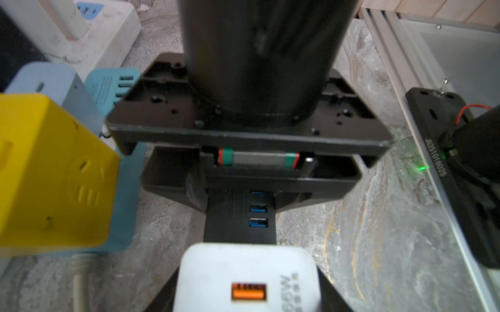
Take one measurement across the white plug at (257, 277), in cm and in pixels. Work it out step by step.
True size ≈ 5.1 cm
Endpoints: (178, 277), (318, 277)
Apparent size = 318 − 178 = 140 px
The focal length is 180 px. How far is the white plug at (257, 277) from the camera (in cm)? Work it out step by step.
Distance from the camera = focal length × true size ÷ apparent size = 180 × 5.1 ÷ 140 = 6.6 cm
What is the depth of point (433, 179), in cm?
18.4
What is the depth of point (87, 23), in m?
0.203
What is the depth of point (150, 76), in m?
0.080
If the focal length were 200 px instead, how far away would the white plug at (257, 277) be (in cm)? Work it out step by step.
Distance from the camera = focal length × true size ÷ apparent size = 200 × 5.1 ÷ 140 = 7.3 cm
